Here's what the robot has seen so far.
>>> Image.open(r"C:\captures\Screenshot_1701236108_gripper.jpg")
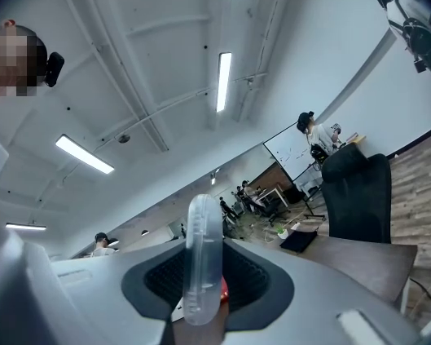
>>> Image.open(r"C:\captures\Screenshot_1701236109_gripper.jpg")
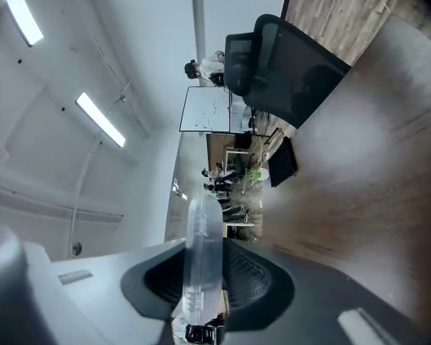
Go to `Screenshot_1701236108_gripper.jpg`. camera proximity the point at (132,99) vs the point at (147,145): the point at (132,99)
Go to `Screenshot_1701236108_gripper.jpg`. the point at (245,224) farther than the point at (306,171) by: 2.4 m
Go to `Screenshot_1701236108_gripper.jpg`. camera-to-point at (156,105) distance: 2.3 m
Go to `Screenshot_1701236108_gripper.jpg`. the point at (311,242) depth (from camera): 0.5 m
